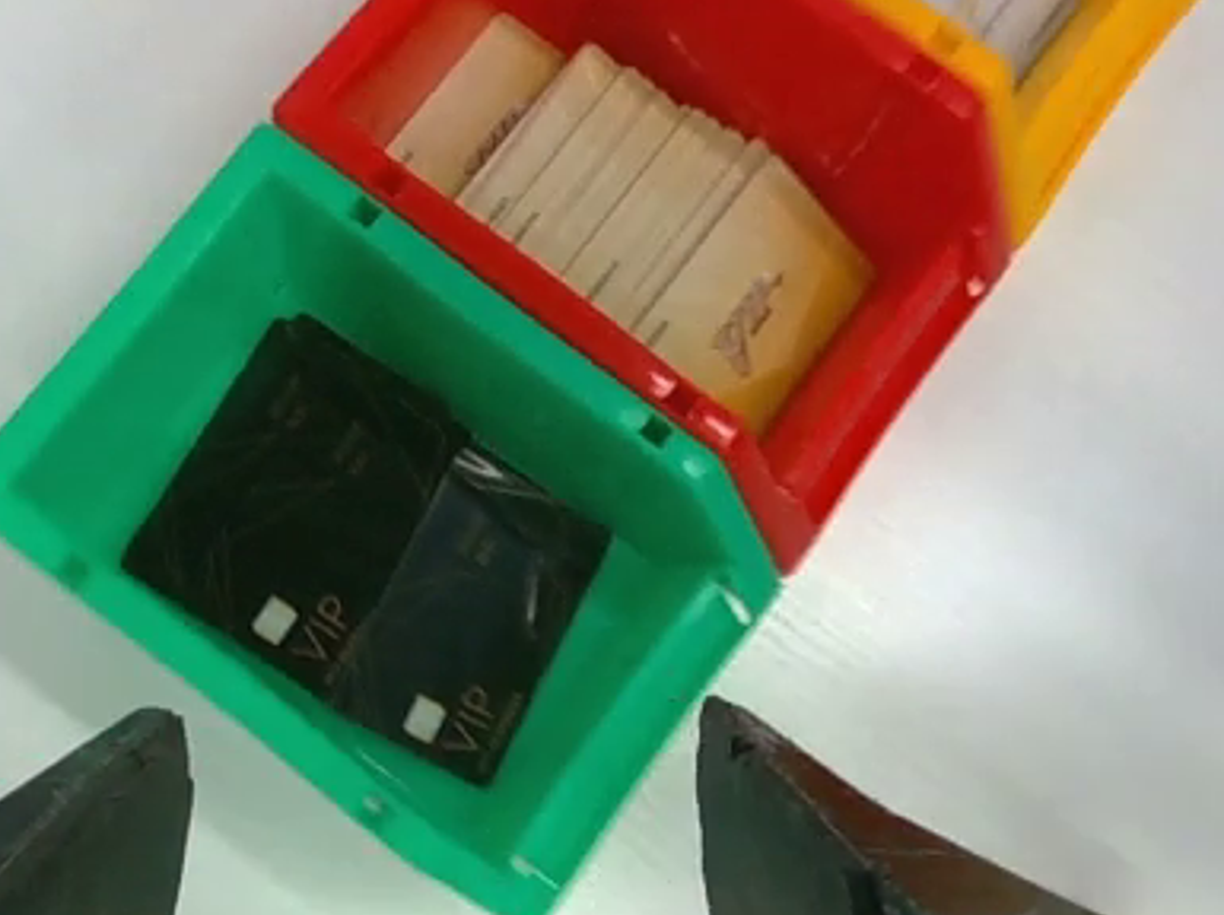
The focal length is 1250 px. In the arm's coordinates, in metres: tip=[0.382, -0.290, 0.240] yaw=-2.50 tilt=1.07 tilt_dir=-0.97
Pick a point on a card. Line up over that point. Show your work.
Card: pixel (770, 287)
Going straight down, the gripper lands at: (409, 781)
Offset right in the image: about 0.110 m
Offset up in the image: about 0.147 m
Image right, in the arm's axes = (cos(yaw), sin(yaw)) = (cos(-2.50), sin(-2.50)) = (-0.801, -0.598)
Image up, in the arm's axes = (-sin(yaw), cos(yaw)) = (0.598, -0.801)
Move = offset right * image right + offset up * image up = 0.110 * (-0.801, -0.598) + 0.147 * (0.598, -0.801) = (0.000, -0.184) m
Target = tip + move = (0.382, -0.290) + (0.000, -0.184) = (0.382, -0.474) m
Length of the move = sqrt(0.000^2 + (-0.184)^2) = 0.184 m
Already lined up (within 0.02 m)? 0.184 >= 0.02, so no
